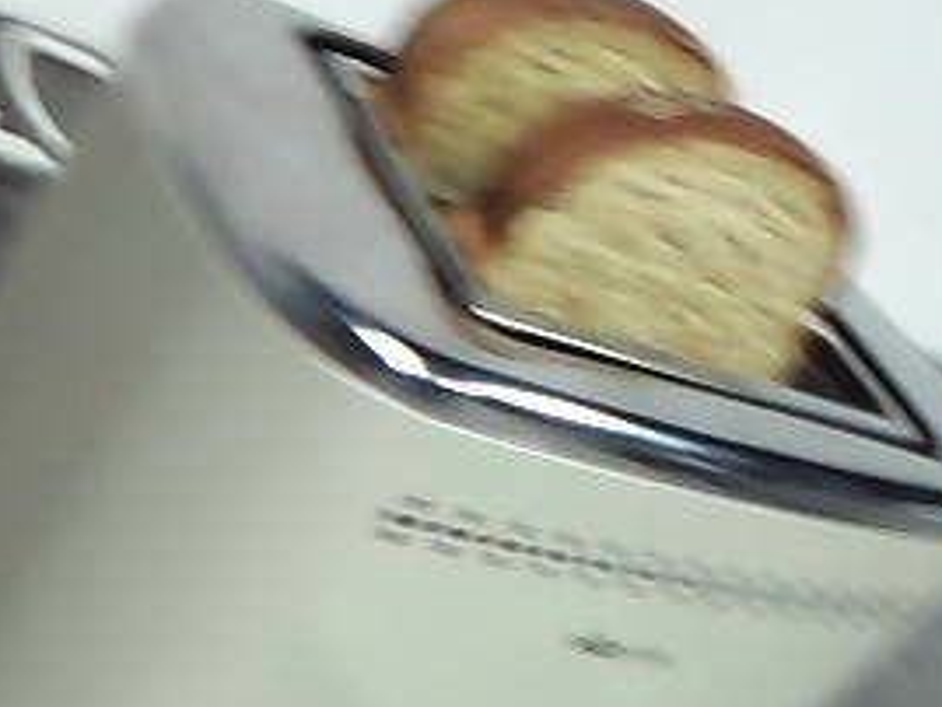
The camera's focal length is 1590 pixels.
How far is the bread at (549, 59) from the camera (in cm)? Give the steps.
Real size ≈ 7.5 cm
Endpoints: (387, 129), (660, 12)
Apparent size = √((660 − 387)² + (129 − 12)²) = 297 px
Depth = focal length × real size / apparent size = 1590 × 7.5 / 297 = 40.2 cm
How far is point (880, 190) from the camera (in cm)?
105.0
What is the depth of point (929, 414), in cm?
41.7
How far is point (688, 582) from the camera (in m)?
0.357
